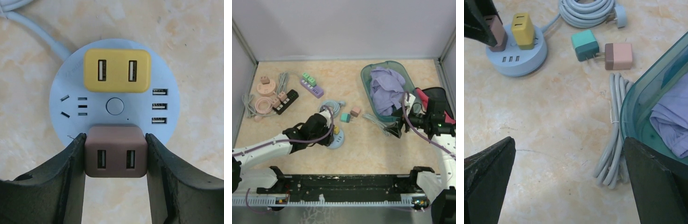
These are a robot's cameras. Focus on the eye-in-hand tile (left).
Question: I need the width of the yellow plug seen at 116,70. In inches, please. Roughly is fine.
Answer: 1 inch

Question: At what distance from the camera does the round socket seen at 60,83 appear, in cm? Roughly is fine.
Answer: 16 centimeters

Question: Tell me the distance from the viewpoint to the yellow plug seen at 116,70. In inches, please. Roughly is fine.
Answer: 5 inches

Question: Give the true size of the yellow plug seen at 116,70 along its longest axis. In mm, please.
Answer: 39 millimeters

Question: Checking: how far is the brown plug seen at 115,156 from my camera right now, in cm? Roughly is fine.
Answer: 12 centimeters

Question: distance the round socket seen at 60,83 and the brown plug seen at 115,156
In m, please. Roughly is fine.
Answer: 0.08 meters

